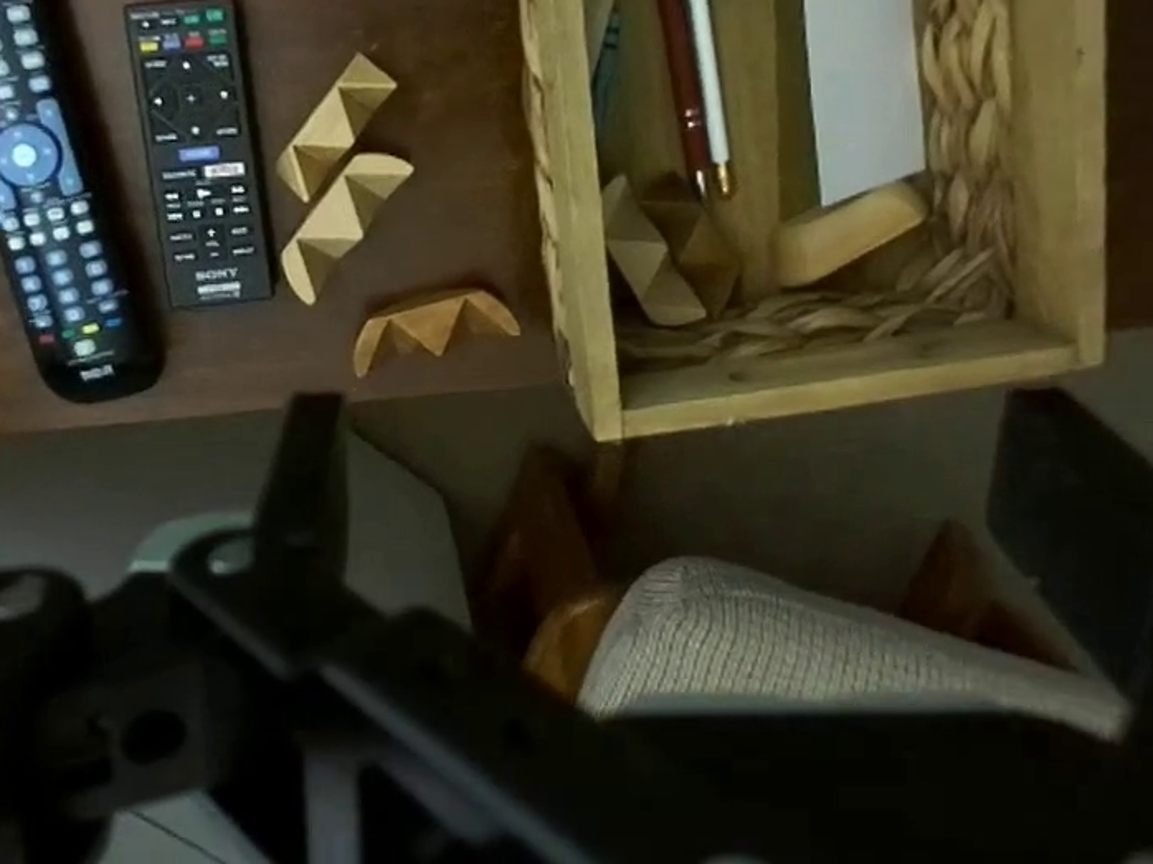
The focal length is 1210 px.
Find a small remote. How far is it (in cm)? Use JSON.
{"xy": [180, 32], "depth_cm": 49.9}
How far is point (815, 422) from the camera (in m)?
1.162
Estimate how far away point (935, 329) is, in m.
0.482
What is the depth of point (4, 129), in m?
0.497
